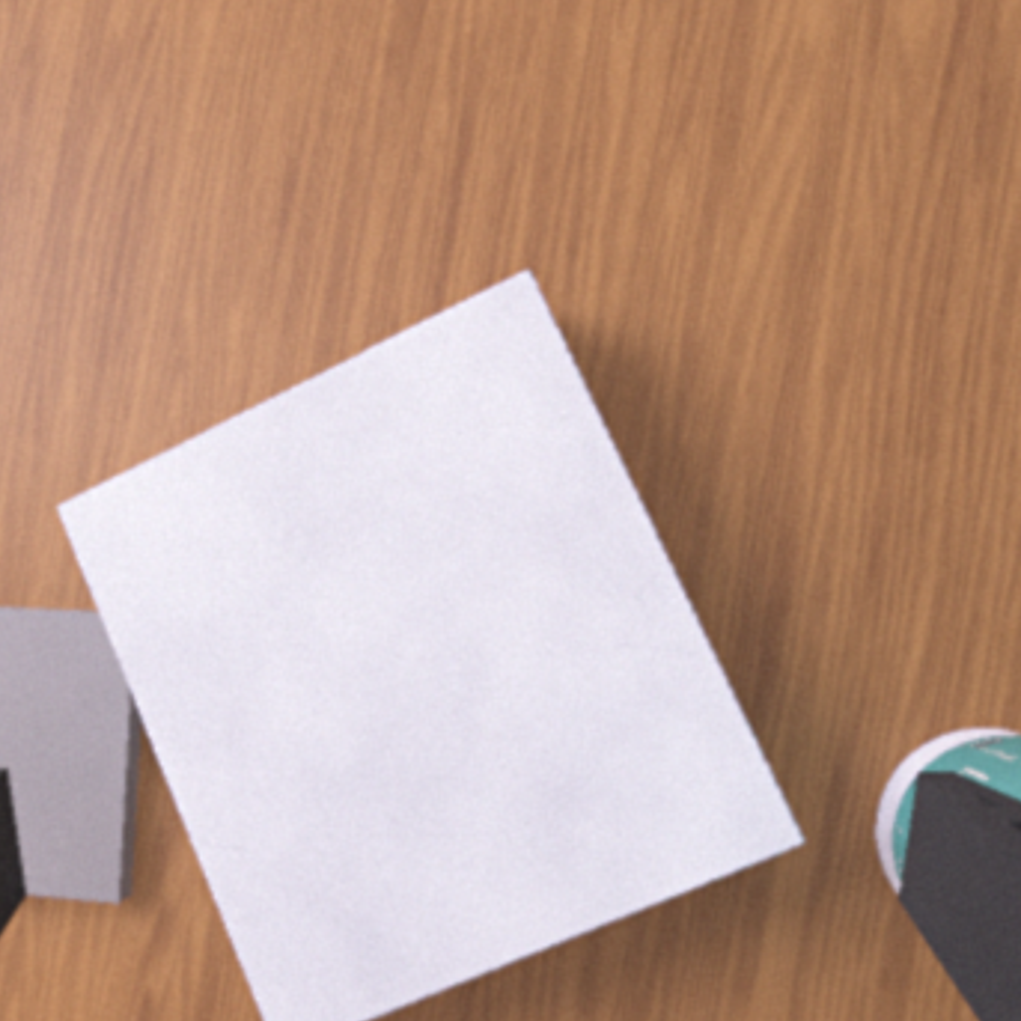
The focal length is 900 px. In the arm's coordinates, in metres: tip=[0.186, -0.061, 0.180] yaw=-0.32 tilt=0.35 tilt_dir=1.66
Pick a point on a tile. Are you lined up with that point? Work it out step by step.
Tile: pixel (22, 718)
Spot straight below the gripper: (539, 699)
Offset right in the picture ≈ -0.194 m
Offset up in the picture ≈ -0.014 m
Picture right, in the arm's axes = (cos(yaw), sin(yaw)) = (cos(-0.32), sin(-0.32)) = (0.949, -0.315)
Picture up, in the arm's axes = (-sin(yaw), cos(yaw)) = (0.315, 0.949)
Move = offset right × picture right + offset up × picture up = -0.194 × (0.949, -0.315) + (-0.014) × (0.315, 0.949) = (-0.189, 0.048) m
Goal = tip + move = (0.186, -0.061) + (-0.189, 0.048) = (-0.003, -0.013) m
Length of the move = √((-0.189)² + 0.048²) = 0.195 m
Lined up (within 0.02 m)? 0.195 ≥ 0.02, so no
